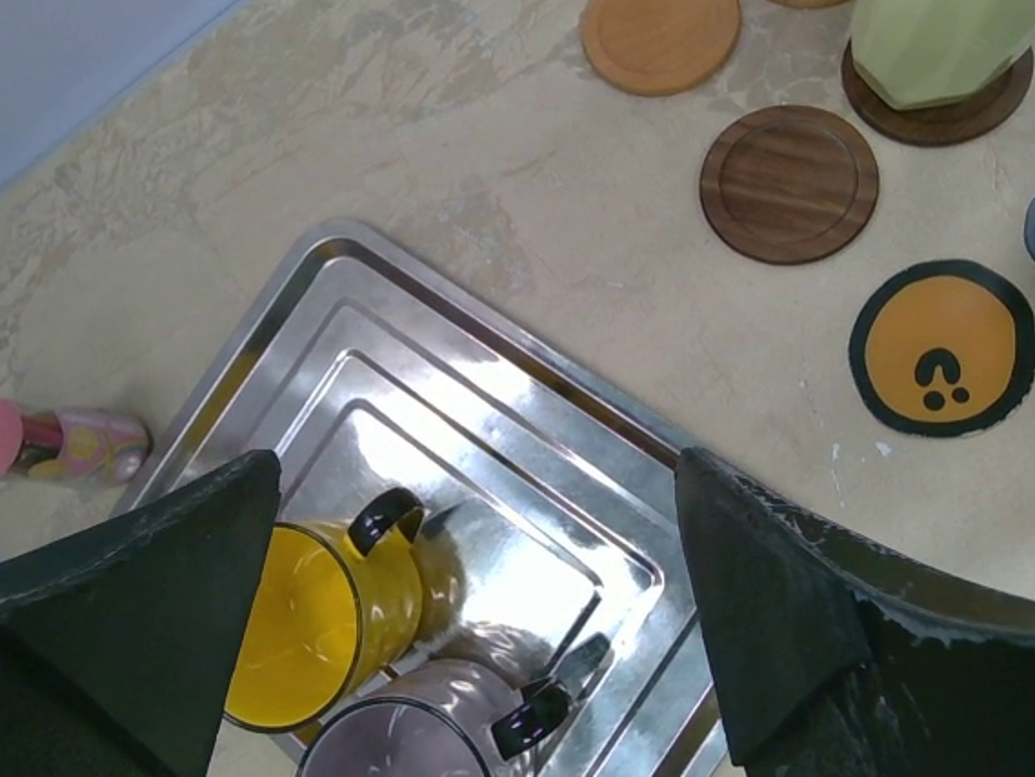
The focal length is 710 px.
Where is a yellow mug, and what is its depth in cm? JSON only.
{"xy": [297, 672], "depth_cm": 35.3}
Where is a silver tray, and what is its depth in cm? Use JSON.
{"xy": [362, 368], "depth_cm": 41.7}
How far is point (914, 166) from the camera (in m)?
0.365
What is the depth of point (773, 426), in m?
0.358
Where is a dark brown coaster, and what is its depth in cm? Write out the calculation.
Pixel: (790, 175)
Edges: (701, 184), (877, 184)
Size in pixels = 877 - 701 = 176 px
Physical size ~ 8.9 cm
Distance = focal length * physical size / size in pixels = 710 * 8.9 / 176 = 35.9 cm
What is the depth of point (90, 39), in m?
0.481
